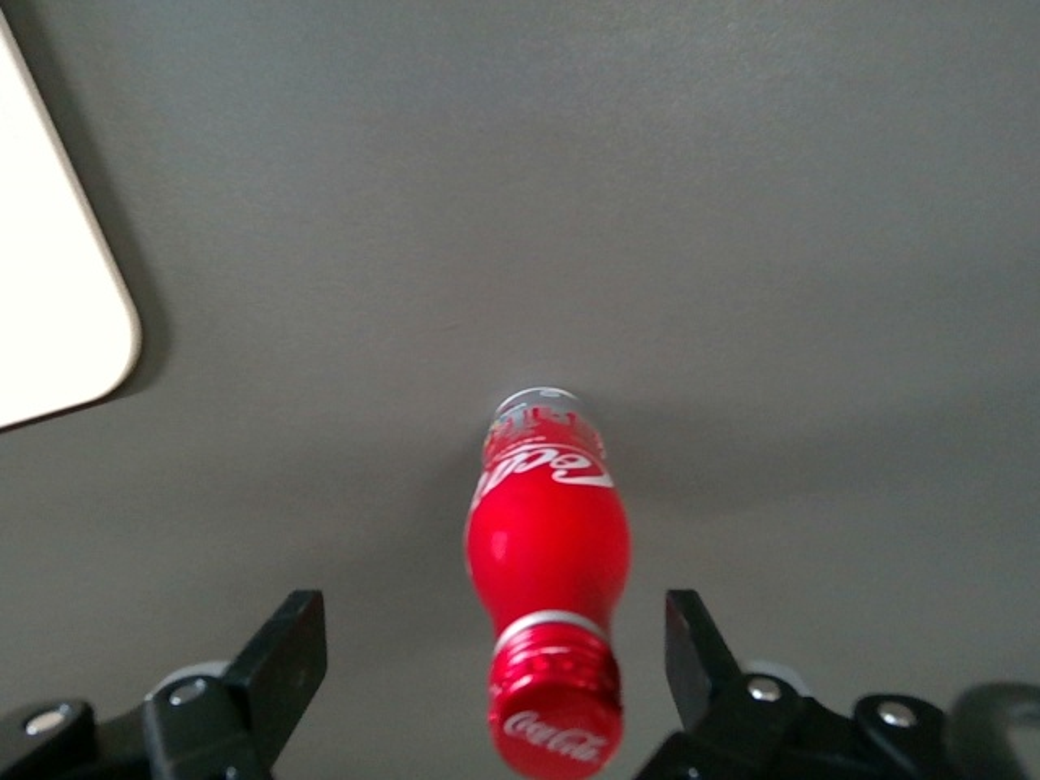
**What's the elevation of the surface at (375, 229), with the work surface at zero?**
0.0 cm.

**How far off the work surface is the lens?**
29.0 cm.

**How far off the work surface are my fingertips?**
15.1 cm.

